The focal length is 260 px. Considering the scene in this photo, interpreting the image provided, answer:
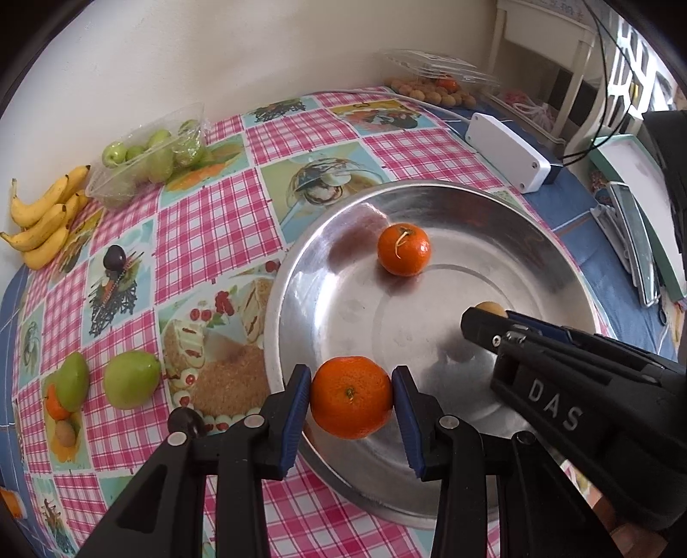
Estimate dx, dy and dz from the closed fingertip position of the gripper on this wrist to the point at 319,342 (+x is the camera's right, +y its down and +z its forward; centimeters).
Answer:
(-1.8, -0.9, 3.6)

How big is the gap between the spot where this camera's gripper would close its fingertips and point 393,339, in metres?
0.051

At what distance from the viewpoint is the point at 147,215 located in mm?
229

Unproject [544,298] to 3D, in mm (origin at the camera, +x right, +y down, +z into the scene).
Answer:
(162, -3, 175)

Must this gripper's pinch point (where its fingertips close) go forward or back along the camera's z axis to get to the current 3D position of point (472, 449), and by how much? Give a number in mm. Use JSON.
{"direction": "back", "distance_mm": 68}

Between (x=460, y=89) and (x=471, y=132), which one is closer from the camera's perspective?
(x=471, y=132)

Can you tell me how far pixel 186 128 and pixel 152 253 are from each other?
16.3 cm

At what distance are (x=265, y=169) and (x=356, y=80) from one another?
0.295 metres

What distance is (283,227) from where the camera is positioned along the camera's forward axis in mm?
213

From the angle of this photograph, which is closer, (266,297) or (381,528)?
(381,528)

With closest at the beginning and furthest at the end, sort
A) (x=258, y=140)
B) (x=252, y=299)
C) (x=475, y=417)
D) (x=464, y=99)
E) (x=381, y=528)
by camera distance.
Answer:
(x=381, y=528) < (x=475, y=417) < (x=252, y=299) < (x=258, y=140) < (x=464, y=99)

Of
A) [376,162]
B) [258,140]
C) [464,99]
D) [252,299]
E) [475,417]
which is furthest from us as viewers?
[464,99]

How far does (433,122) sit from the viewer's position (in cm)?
29.3

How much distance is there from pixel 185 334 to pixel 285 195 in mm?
151

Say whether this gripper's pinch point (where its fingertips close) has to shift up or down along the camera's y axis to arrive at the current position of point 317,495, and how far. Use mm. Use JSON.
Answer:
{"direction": "down", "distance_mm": 82}

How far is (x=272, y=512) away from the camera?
0.396 feet

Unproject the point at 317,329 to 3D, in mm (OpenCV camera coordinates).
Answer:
(-20, 17, 168)

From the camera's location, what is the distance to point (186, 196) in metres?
0.237

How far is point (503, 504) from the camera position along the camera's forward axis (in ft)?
0.168

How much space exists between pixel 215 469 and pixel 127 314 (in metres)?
0.201

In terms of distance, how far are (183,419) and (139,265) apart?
0.558ft

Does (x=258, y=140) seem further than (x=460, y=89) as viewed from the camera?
No

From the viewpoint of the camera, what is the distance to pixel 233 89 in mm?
292

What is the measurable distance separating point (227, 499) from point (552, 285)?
24.2 centimetres

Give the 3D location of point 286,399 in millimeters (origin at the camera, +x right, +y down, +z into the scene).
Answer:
(-23, 37, 93)

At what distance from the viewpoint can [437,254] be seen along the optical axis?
197mm

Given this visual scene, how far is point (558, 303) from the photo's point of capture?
6.51 inches
